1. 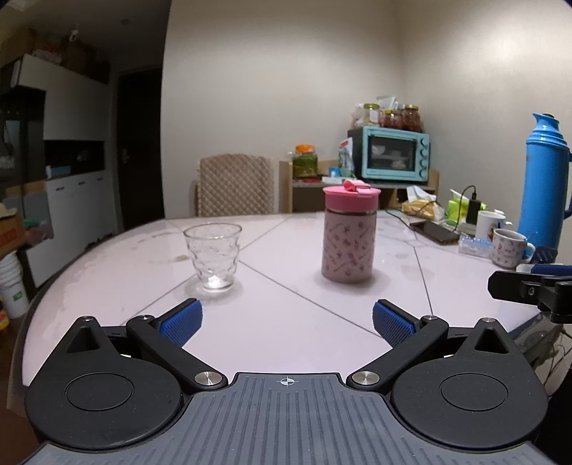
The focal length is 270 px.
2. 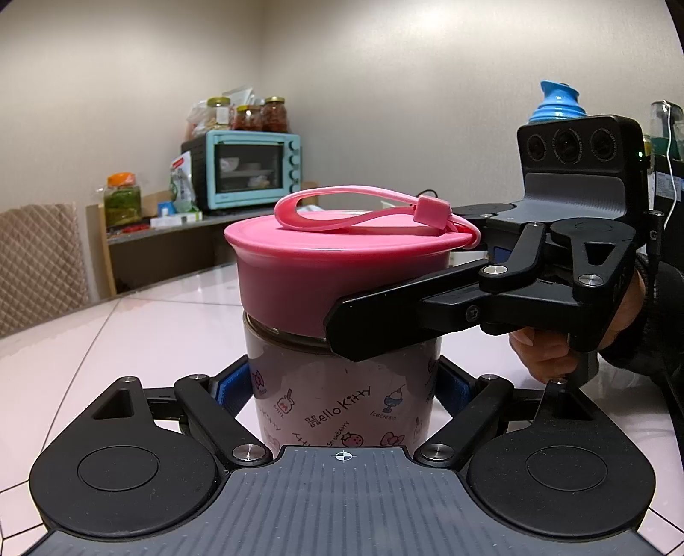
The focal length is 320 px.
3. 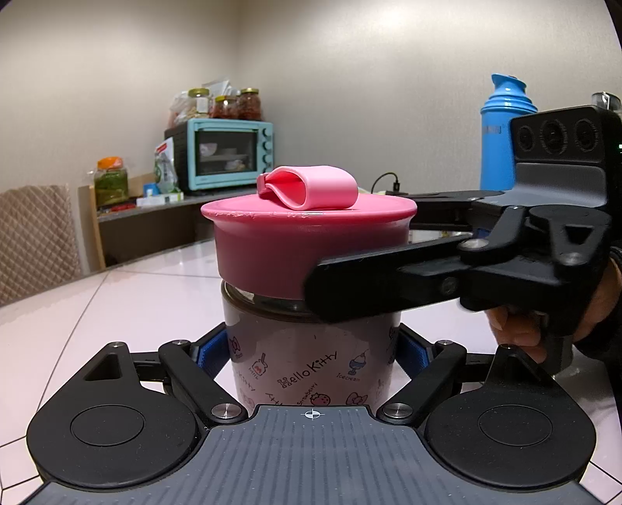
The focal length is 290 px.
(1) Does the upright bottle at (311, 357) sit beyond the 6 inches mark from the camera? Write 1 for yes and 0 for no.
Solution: 0
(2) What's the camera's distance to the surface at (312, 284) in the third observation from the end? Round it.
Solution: Close to 16 inches.
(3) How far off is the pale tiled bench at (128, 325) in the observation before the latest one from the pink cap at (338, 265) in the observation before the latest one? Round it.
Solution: I'd say 15 inches.
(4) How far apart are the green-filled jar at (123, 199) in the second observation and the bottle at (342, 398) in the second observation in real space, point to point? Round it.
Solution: Approximately 44 inches.
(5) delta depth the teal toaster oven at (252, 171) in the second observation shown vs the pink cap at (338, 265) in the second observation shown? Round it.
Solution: Depth difference is 43 inches.
